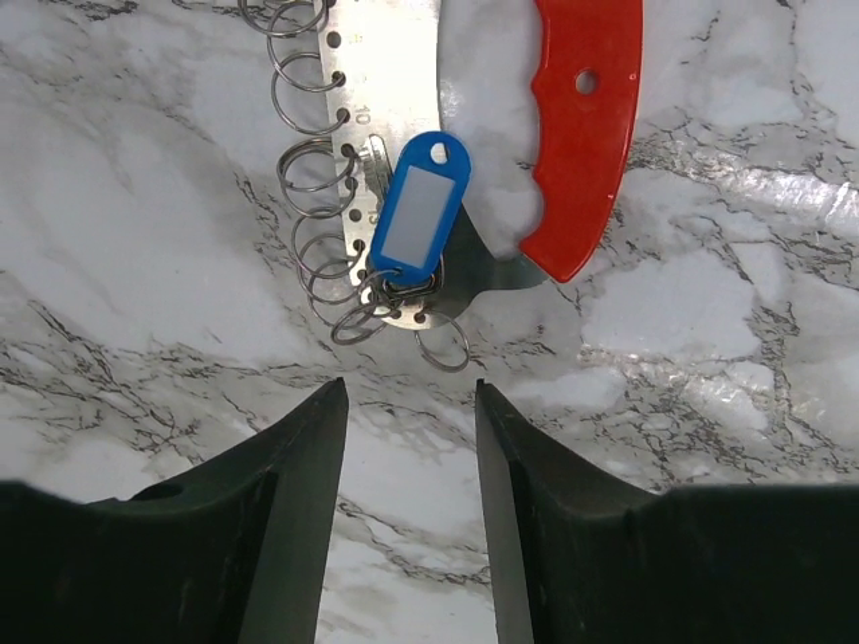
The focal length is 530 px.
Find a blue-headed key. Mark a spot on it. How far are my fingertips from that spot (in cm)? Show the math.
Where the fingertips would meet: pixel (410, 394), depth ≈ 14.9 cm
Blue-headed key: pixel (419, 213), depth ≈ 16.4 cm
Forward = object depth - fingertip depth = 16.4 - 14.9 = 1.5 cm
Right of the fingertips ≈ 0.2 cm
Down from the fingertips ≈ -5.4 cm
Total distance = √(forward² + right² + down²) = √(1.5² + 0.2² + (-5.4)²) = 5.6 cm
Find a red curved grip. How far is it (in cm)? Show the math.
Location: (592, 36)
Edges: (541, 137), (628, 142)
Apparent span = √((628 - 541)² + (142 - 137)²) = 87 px
True span ≈ 2.5 cm
Depth = focal length × true span / apparent span = 530 × 2.5 / 87 = 15.2 cm
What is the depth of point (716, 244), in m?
0.165
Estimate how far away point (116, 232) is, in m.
0.185
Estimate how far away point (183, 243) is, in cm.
18.4
